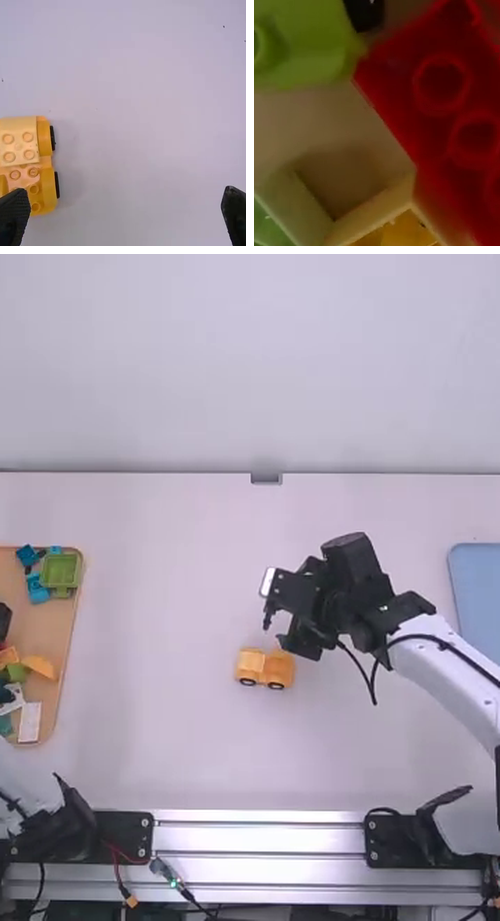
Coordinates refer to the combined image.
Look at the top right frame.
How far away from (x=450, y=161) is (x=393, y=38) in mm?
33

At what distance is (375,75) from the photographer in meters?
0.093

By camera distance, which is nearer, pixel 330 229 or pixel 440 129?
pixel 440 129

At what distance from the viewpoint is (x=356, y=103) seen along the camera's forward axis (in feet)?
0.392

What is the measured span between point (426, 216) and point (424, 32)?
0.047 m

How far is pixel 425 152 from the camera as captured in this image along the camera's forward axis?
0.095m

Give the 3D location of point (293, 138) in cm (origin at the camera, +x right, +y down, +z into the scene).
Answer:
(-2.5, 0.5, 12.7)

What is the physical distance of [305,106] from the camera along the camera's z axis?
12.3cm

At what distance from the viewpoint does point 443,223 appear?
107 millimetres

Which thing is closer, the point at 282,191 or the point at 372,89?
the point at 372,89

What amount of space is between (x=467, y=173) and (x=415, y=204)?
0.053 ft

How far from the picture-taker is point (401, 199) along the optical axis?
0.106 m

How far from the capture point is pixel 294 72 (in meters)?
0.080

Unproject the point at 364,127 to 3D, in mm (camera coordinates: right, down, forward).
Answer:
(-3, 2, 121)

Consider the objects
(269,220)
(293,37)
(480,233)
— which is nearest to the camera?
(293,37)

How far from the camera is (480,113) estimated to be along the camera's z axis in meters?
0.090
